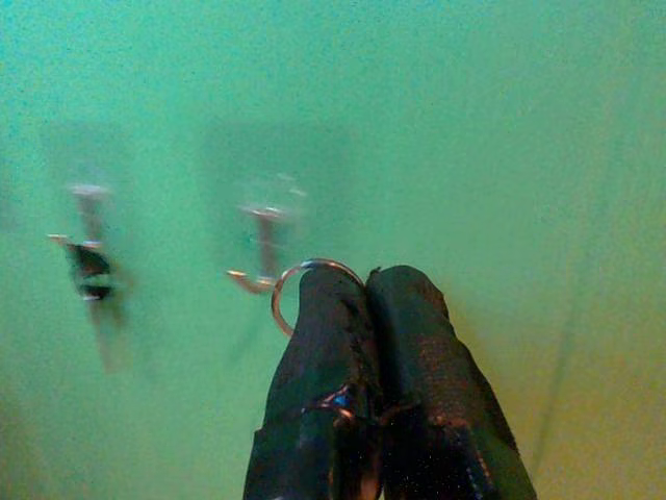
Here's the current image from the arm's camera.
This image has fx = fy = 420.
<question>What's the distance from my viewpoint to pixel (91, 223)? Answer in a sentence.</question>
<answer>The distance from the camera to pixel (91, 223) comes out to 23.8 cm.</answer>
<question>Along the viewing direction, how far away is pixel (642, 333)? Tell me briefly.</question>
<answer>Pixel (642, 333) is at a depth of 12.1 cm.</answer>
<question>I'd like the distance from the camera to pixel (426, 417). Tell me briefly.</question>
<answer>Pixel (426, 417) appears at a camera distance of 6.0 cm.</answer>
<question>Camera distance of pixel (322, 314)? Tell me briefly.</question>
<answer>The z-distance from the camera to pixel (322, 314) is 7.4 cm.</answer>
<question>Camera-to-pixel (415, 104) range? Tell me briefly.</question>
<answer>Pixel (415, 104) sits 13.4 cm from the camera.</answer>
<question>How much farther than pixel (387, 325) is pixel (124, 56) from the camera? Answer in a sentence.</question>
<answer>The additional distance from the camera to pixel (124, 56), beyond pixel (387, 325), is 11.3 cm.</answer>
<question>how far is it pixel (91, 223) to pixel (322, 314)
Answer in a sentence.</question>
<answer>The vector from pixel (91, 223) to pixel (322, 314) has a length of 21.4 cm.</answer>
<question>If you measured straight from pixel (642, 333) to pixel (415, 104) with a ruler, what would you get? Answer in a sentence.</question>
<answer>The actual distance between pixel (642, 333) and pixel (415, 104) is close to 9.5 cm.</answer>
